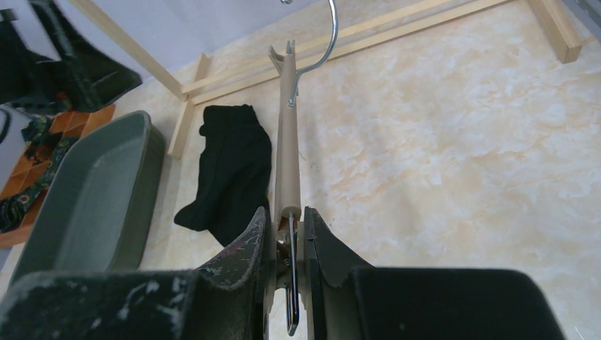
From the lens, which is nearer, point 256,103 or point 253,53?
point 256,103

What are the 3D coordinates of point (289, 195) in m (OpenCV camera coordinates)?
(-0.006, 0.012, 0.156)

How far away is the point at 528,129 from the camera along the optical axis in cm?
33.0

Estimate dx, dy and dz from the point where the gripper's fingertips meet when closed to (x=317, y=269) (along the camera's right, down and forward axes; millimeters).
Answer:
(8, 4, -71)

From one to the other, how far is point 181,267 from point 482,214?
0.401 metres

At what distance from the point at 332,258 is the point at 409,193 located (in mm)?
294

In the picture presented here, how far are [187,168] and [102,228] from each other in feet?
0.678

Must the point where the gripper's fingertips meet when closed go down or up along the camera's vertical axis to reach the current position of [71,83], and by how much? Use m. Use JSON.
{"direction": "up", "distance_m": 0.103}

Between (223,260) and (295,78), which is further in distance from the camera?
(295,78)

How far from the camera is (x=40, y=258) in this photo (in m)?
0.553

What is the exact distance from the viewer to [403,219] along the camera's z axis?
34.4cm

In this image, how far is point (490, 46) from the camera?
39.9 cm

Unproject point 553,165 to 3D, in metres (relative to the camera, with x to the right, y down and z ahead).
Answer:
(0.254, -0.007, 0.304)

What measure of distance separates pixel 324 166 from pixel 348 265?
13.66 inches

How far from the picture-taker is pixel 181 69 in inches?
29.38

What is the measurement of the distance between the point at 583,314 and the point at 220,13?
2.392ft

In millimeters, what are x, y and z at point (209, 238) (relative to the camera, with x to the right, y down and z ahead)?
(-135, 98, 453)

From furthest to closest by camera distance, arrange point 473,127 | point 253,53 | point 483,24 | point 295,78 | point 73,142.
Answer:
1. point 73,142
2. point 253,53
3. point 483,24
4. point 473,127
5. point 295,78

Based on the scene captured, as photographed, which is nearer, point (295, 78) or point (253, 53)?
point (295, 78)

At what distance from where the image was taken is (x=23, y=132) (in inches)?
32.25

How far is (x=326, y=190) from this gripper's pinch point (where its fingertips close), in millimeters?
259

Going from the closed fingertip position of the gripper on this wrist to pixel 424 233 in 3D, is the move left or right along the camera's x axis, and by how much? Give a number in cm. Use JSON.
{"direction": "right", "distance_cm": 13.6}

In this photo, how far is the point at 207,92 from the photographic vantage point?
1.997ft

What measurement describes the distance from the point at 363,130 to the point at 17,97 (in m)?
0.375

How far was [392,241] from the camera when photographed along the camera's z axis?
337mm

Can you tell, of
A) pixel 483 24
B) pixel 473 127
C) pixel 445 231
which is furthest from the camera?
pixel 483 24

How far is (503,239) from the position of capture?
29.3 cm
